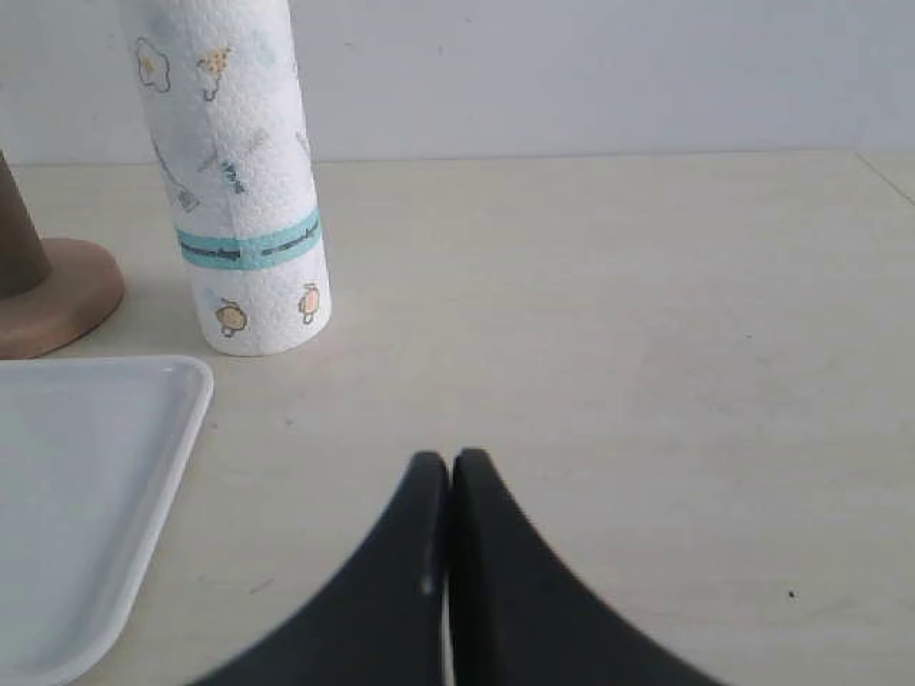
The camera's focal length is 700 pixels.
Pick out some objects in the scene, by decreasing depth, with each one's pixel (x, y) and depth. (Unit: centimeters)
1. brown round stand: [53, 292], 46.0 cm
2. white plastic tray: [95, 453], 36.5 cm
3. paper towel roll: [218, 79], 33.9 cm

